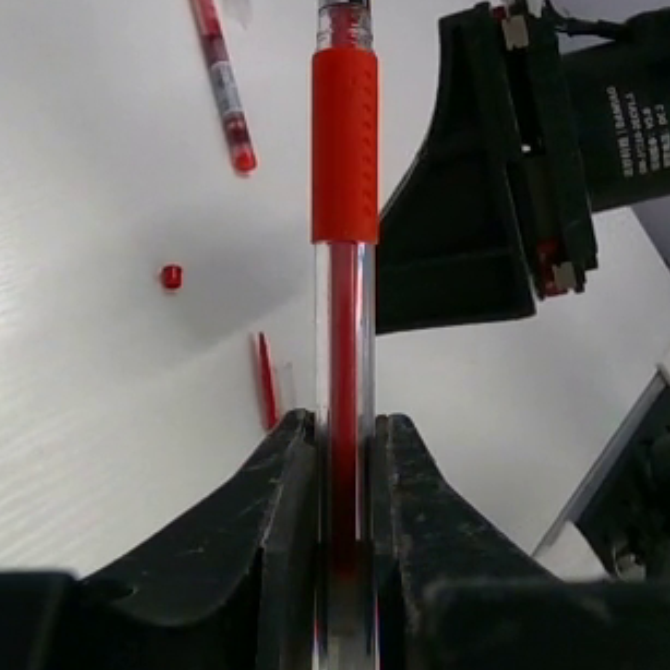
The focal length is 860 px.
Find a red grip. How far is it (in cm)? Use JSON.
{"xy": [343, 70], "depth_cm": 12.8}
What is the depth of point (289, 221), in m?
0.414
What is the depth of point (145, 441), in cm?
30.9
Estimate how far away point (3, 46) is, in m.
0.339
